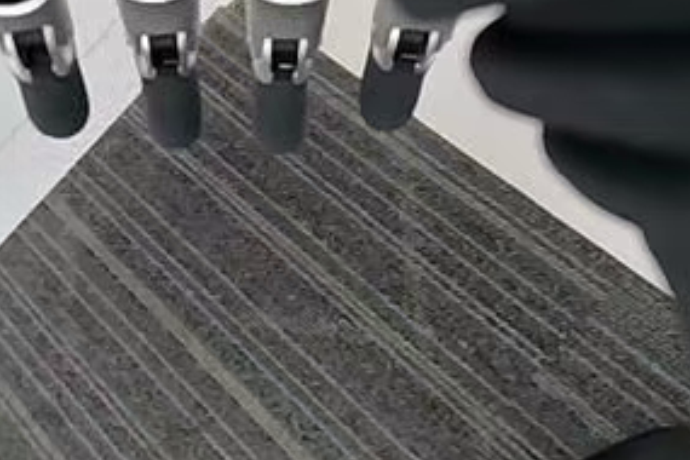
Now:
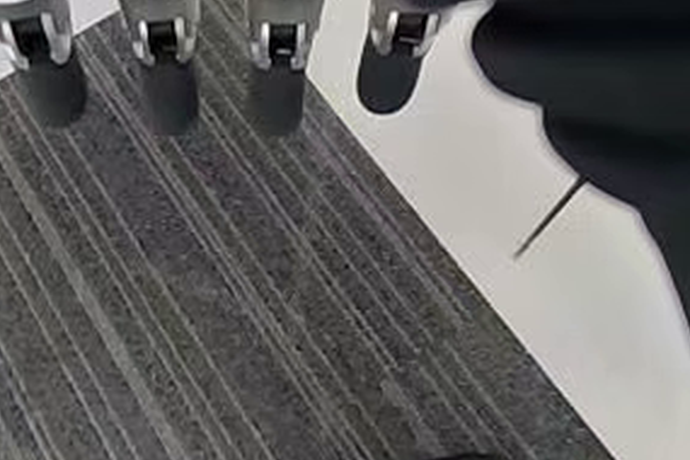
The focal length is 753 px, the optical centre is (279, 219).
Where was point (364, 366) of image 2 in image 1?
[510, 364]
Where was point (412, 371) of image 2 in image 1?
[563, 357]
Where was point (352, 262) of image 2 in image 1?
[466, 259]
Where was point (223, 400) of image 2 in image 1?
[374, 433]
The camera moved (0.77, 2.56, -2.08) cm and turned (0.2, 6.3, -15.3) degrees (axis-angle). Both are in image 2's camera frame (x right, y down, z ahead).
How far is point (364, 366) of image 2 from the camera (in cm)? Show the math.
Match in image 1: (510, 364)
Lens distortion: small
Without the rotation = (510, 364) rotated by (-0.2, -6.3, 15.3) degrees = (378, 407)
Shift in y = 407 - 366 = 41 px
Pixels from centre = 407 - 219 = 188 px
Depth = (focal length * move down - pixels from centre * move ahead) / shift = (753 * 2.56 - 188 * (-2.08)) / 41 = (1927.68 - (-391.04)) / 41 = 2318.72 / 41 = 56.6 cm
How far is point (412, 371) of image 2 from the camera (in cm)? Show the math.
Match in image 1: (563, 357)
Lens distortion: small
Without the rotation = (563, 357) rotated by (-0.2, -6.3, 15.3) degrees = (428, 412)
Shift in y = 412 - 371 = 41 px
Pixels from centre = 412 - 219 = 193 px
Depth = (focal length * move down - pixels from centre * move ahead) / shift = (753 * 2.56 - 193 * (-2.08)) / 41 = (1927.68 - (-401.44)) / 41 = 2329.12 / 41 = 56.8 cm
